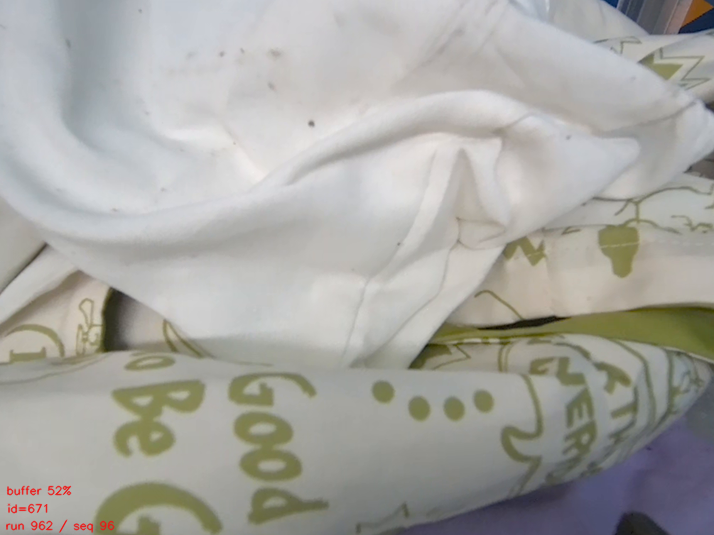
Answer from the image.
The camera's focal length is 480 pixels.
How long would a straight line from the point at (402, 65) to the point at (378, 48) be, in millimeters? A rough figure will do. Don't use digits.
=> Seven millimetres
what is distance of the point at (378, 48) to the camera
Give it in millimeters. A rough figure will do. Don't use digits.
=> One hundred thirteen millimetres
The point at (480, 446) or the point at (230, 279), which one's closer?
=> The point at (480, 446)
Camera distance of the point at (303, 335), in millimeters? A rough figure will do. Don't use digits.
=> One hundred eighteen millimetres
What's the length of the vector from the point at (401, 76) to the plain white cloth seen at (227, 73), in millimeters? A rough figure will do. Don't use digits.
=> Forty-three millimetres
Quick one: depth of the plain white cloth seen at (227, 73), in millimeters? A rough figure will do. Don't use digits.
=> One hundred twenty millimetres
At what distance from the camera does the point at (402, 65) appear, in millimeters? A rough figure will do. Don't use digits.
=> One hundred fourteen millimetres
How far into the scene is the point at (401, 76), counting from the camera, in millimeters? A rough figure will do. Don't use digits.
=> One hundred fifteen millimetres
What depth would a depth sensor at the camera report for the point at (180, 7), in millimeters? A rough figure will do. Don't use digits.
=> One hundred twenty-eight millimetres
